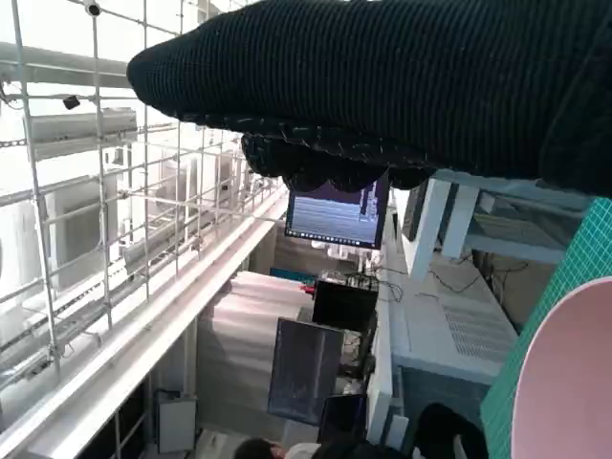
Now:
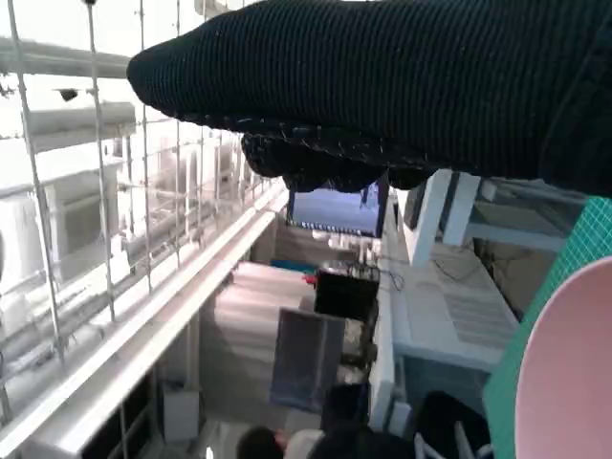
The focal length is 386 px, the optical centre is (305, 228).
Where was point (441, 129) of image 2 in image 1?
on the gripper
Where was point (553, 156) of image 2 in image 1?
on the gripper
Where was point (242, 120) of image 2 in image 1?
on the gripper
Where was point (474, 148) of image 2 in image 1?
on the gripper
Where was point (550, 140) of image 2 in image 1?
on the gripper
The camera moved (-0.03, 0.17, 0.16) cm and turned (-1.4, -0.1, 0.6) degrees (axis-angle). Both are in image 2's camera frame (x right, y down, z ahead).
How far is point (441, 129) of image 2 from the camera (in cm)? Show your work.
Same point in image 1: it moves with the camera, so can't triangulate
Estimated depth ≈ 6.1 cm
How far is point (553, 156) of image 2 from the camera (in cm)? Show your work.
Same point in image 1: it moves with the camera, so can't triangulate
Estimated depth ≈ 5.6 cm
